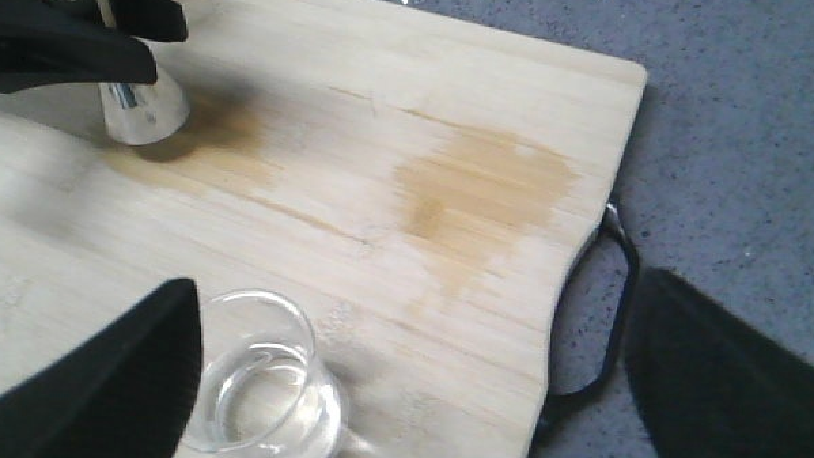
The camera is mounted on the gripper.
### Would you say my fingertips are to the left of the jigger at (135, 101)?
No.

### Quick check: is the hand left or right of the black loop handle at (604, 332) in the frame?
Left.

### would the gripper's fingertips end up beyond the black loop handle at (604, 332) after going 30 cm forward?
Yes.

